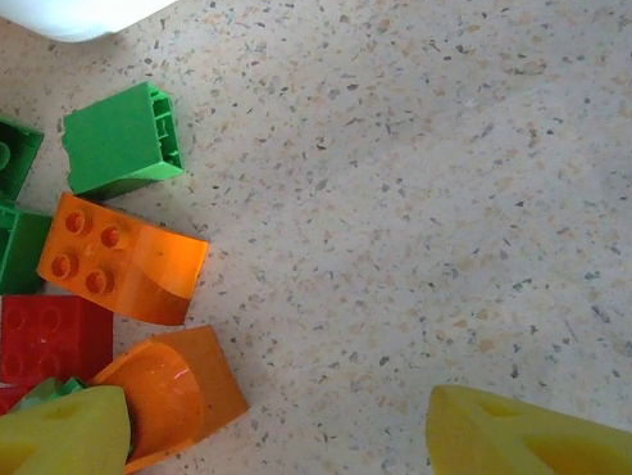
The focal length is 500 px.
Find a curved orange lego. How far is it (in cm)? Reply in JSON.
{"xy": [178, 393], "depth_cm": 14.7}
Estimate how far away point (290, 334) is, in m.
0.165
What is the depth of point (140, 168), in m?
0.173
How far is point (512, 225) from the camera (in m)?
0.146
